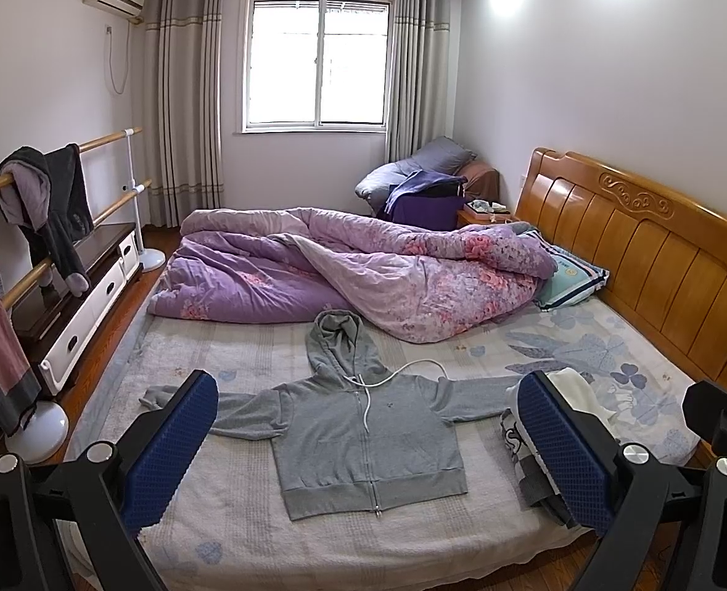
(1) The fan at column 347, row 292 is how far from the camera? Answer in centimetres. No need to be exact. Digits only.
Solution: not in view
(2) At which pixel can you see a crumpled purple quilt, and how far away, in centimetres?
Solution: column 362, row 271, 138 cm
